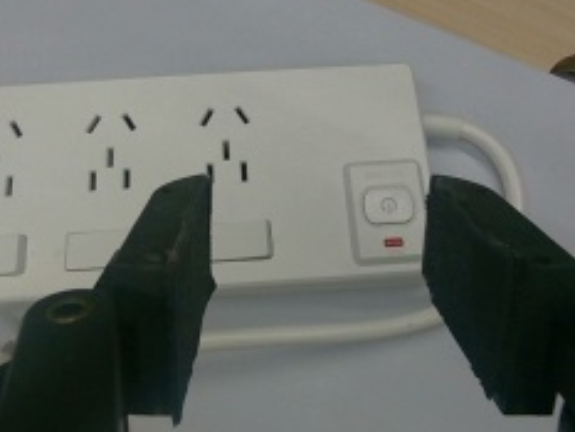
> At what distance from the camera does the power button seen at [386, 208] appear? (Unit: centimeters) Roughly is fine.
19
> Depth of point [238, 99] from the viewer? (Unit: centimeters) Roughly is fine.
21
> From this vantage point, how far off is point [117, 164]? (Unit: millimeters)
199
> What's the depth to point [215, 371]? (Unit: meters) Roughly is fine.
0.20
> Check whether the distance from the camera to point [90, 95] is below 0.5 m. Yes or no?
Yes
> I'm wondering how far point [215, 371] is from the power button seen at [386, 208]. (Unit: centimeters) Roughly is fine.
9
